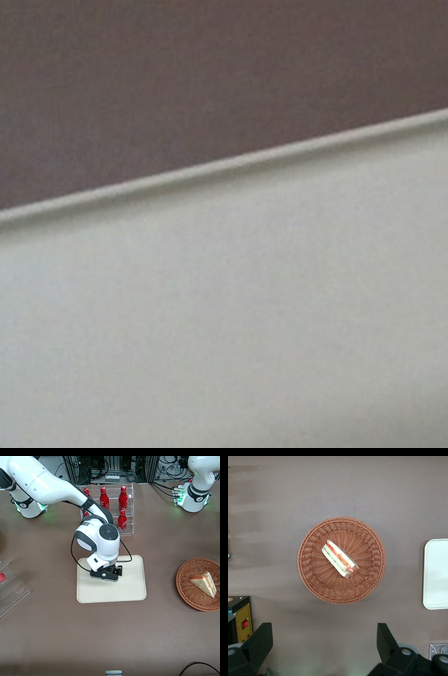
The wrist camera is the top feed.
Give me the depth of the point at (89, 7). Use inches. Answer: about 11.8 in
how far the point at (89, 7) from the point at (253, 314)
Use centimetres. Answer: about 12.0 cm
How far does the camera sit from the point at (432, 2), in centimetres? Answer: about 28.2 cm
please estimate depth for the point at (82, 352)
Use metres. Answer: about 0.285 m
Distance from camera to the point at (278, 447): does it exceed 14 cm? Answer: yes
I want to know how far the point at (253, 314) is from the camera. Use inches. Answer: about 10.9 in
